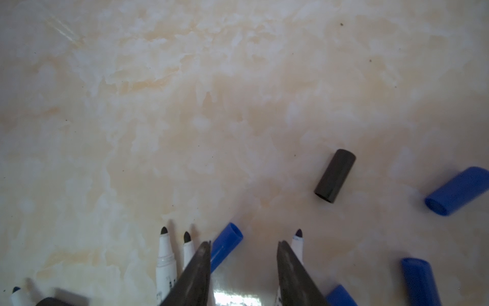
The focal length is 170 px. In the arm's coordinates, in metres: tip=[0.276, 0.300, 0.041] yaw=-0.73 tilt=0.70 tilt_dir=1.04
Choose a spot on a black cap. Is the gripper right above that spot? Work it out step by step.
Black cap: pixel (328, 187)
Going straight down, the gripper lands at: (248, 237)
Error right in the image ≈ 0.056 m
Error up in the image ≈ 0.032 m
Image right, in the arm's axes = (cos(yaw), sin(yaw)) = (cos(-0.73), sin(-0.73)) = (0.745, -0.667)
Image up, in the arm's axes = (-sin(yaw), cos(yaw)) = (0.667, 0.745)
Move = error right × image right + error up × image up = 0.056 × (0.745, -0.667) + 0.032 × (0.667, 0.745) = (0.063, -0.014) m
Target = tip + move = (0.276, 0.300) + (0.063, -0.014) = (0.339, 0.286) m
Length of the move = √(0.063² + (-0.014)²) = 0.065 m
Lined up (within 0.02 m)? 0.065 ≥ 0.02, so no
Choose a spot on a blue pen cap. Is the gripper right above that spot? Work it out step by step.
Blue pen cap: pixel (445, 206)
Going straight down, the gripper lands at: (248, 237)
Error right in the image ≈ 0.122 m
Error up in the image ≈ 0.021 m
Image right, in the arm's axes = (cos(yaw), sin(yaw)) = (cos(-0.73), sin(-0.73)) = (0.745, -0.667)
Image up, in the arm's axes = (-sin(yaw), cos(yaw)) = (0.667, 0.745)
Move = error right × image right + error up × image up = 0.122 × (0.745, -0.667) + 0.021 × (0.667, 0.745) = (0.105, -0.066) m
Target = tip + move = (0.276, 0.300) + (0.105, -0.066) = (0.381, 0.234) m
Length of the move = √(0.105² + (-0.066)²) = 0.124 m
Lined up (within 0.02 m)? 0.124 ≥ 0.02, so no
